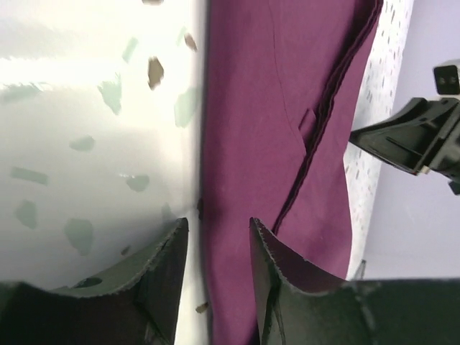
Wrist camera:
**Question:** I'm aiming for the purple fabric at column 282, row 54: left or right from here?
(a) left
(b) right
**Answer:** (b)

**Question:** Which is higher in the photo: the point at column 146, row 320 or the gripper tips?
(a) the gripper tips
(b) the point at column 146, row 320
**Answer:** (a)

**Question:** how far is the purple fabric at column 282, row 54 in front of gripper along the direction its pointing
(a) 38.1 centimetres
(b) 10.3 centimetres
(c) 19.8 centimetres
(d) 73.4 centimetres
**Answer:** (b)

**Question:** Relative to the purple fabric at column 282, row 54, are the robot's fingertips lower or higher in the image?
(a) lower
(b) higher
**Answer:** (a)

